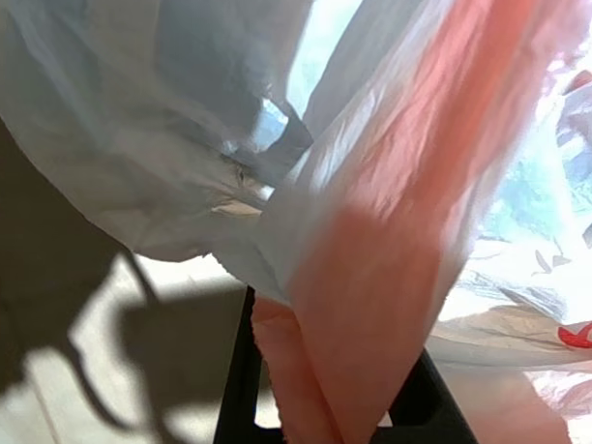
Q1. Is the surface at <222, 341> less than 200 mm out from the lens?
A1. no

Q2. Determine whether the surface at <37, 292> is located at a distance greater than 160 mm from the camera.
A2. yes

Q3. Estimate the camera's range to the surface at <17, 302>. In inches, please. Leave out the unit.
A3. 14.9

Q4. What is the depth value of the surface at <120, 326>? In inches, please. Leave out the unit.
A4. 15.7

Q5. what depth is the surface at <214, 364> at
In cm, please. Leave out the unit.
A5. 42.2

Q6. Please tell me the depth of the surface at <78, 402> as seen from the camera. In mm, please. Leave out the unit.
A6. 404

